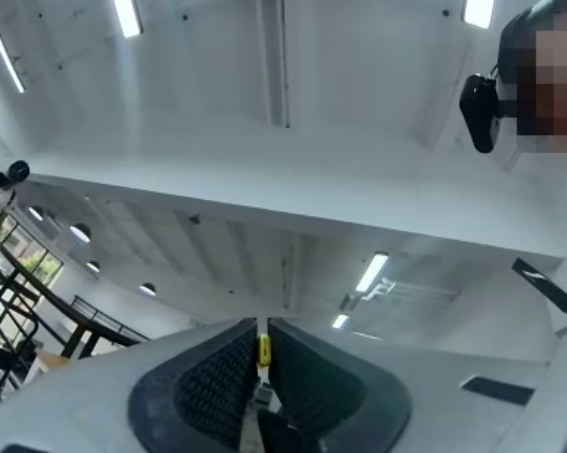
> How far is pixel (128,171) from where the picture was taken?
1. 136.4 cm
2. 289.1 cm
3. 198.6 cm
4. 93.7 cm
3
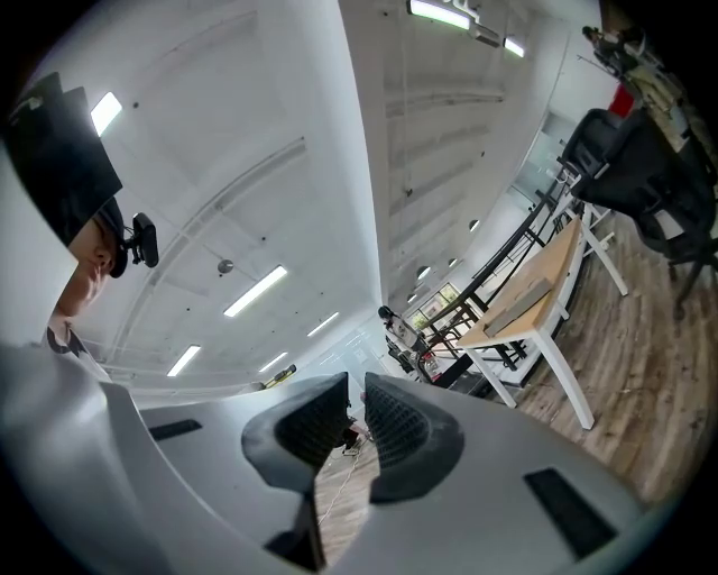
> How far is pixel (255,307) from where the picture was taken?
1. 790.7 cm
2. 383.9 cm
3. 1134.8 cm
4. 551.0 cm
2
